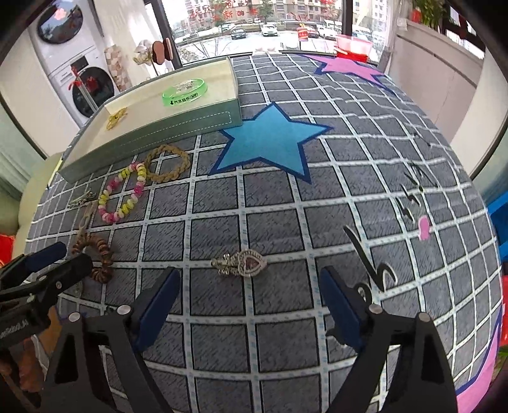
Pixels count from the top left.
If the tray located at x=152, y=130 were picked up and set down at the heart pendant, it would have traveled across the image to the right.
Vertical direction of the tray located at x=152, y=130 from the heart pendant in the frame: up
